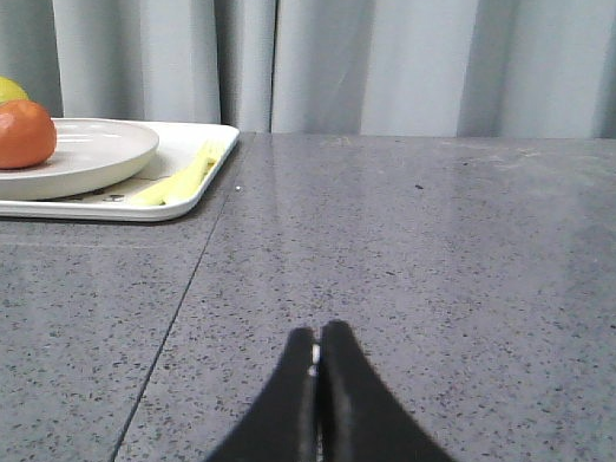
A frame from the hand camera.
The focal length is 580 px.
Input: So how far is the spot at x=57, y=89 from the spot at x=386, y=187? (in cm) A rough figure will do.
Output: roughly 48 centimetres
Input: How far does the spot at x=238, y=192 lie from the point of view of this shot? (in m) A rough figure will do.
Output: roughly 0.51 metres
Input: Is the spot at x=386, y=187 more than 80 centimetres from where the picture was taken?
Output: no
